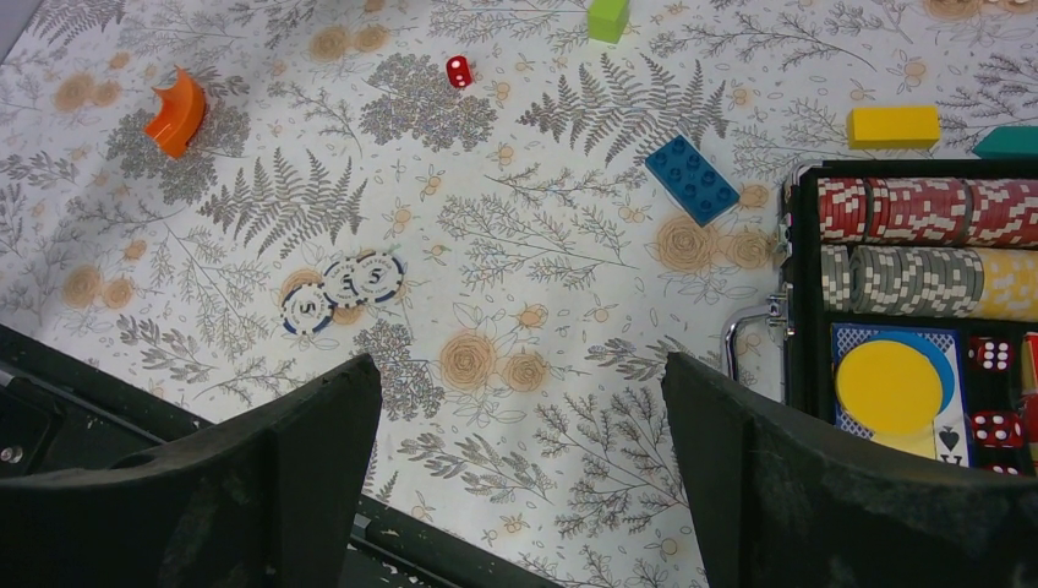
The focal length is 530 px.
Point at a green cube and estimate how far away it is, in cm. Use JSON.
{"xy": [611, 27], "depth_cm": 40.7}
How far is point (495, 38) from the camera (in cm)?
44.6
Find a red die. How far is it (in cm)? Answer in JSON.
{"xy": [996, 425], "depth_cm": 27.5}
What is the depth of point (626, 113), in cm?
40.2
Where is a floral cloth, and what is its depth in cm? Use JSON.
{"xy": [485, 180], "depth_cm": 40.9}
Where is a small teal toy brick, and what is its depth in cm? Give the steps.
Pixel: (682, 170)
Opposite edges: (662, 148), (721, 212)
Size in the image = √((721 - 662)² + (212 - 148)²) = 87 px
Physical size ≈ 6.2 cm
Depth = focal length × physical size / size in the image = 530 × 6.2 / 87 = 37.8 cm
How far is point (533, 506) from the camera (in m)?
0.34
